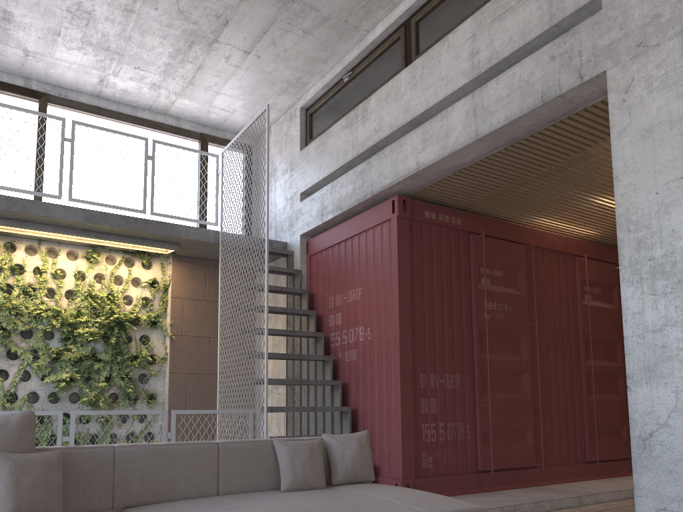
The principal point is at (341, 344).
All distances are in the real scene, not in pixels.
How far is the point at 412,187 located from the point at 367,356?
1833 mm

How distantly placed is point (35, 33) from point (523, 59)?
5222 mm

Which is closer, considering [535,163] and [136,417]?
[535,163]

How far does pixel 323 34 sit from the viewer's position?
21.2 feet

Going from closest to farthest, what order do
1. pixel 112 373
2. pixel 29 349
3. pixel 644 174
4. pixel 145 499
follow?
pixel 145 499 → pixel 644 174 → pixel 29 349 → pixel 112 373

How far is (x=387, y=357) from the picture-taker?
19.8 feet

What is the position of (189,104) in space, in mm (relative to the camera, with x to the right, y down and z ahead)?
(-2050, -3240, 7900)

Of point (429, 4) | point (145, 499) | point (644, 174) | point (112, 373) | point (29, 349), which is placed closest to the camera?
point (145, 499)

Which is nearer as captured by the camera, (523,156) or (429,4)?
(523,156)

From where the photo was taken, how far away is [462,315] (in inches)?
252

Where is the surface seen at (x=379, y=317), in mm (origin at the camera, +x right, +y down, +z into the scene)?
(406, -280, 6187)

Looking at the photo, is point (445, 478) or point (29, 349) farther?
point (29, 349)

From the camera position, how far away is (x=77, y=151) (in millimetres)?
7504

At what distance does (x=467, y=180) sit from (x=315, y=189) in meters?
2.31

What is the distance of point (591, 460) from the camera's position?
7.29 m

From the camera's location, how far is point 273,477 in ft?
12.5

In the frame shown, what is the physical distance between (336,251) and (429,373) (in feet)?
6.45

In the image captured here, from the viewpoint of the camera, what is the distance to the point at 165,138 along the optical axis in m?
8.16

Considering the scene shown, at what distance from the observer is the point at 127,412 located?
535cm

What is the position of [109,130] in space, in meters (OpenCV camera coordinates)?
(-2.67, -2.46, 6.74)

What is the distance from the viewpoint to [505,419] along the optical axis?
6532 mm

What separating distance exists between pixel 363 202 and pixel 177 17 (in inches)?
108

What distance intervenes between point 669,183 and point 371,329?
3.33 meters
